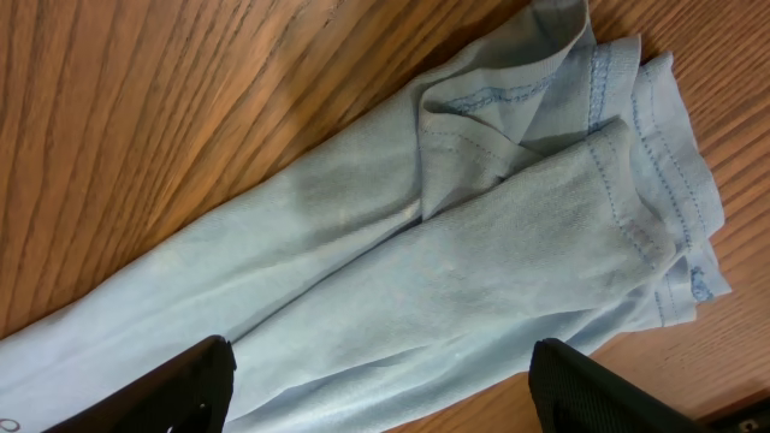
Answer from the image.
Input: How far away from the viewer does the fabric at 498,218 sit in centimetres? Round it.
Output: From the viewpoint of this photo, the fabric at 498,218 is 17 cm away.
Input: Is the closest approach of the TCP's axis to the fabric at 498,218 within 3 cm? Reply YES or NO.
Output: NO
